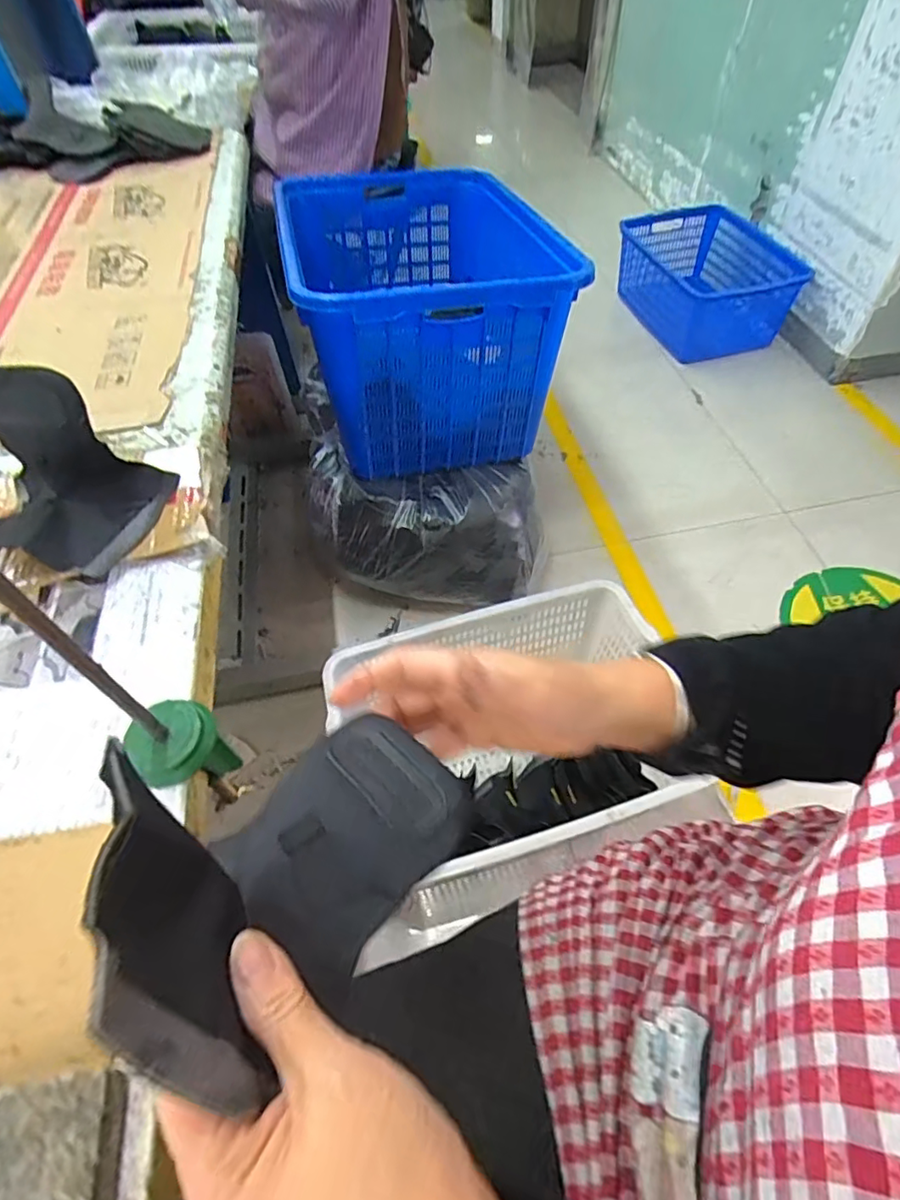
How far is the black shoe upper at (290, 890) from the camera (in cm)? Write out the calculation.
Edges: (96, 1037), (468, 787)
Actual size: about 18.4 cm
Size in the image = sqrt((468 - 96)^2 + (1037 - 787)^2) = 448 px
Focal length: about 570 px
Depth = focal length * actual size / size in the image = 570 * 18.4 / 448 = 23.4 cm
